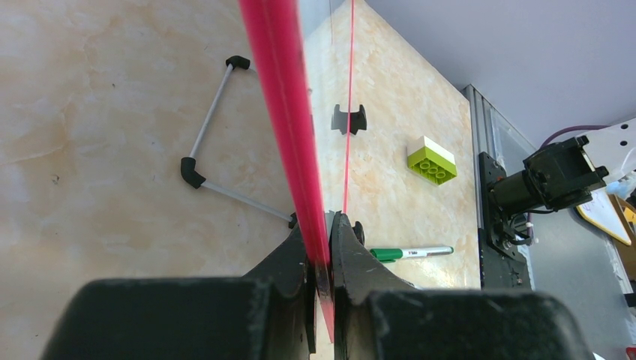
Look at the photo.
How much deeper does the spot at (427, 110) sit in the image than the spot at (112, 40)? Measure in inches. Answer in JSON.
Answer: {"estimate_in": 11.4}
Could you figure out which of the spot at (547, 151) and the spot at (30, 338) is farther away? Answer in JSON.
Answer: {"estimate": "spot at (547, 151)"}
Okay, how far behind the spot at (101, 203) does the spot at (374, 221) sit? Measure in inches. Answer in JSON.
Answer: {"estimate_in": 5.8}
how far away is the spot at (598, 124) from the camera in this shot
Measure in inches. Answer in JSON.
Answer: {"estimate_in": 29.6}
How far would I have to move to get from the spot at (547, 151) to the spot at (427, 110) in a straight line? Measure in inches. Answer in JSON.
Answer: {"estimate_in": 7.4}
